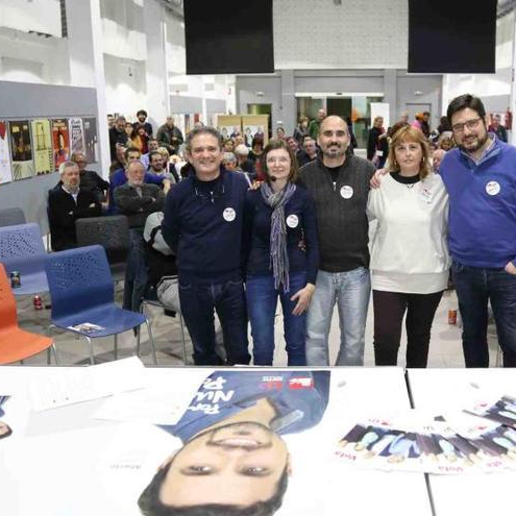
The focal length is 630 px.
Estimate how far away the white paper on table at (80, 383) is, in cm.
214.5
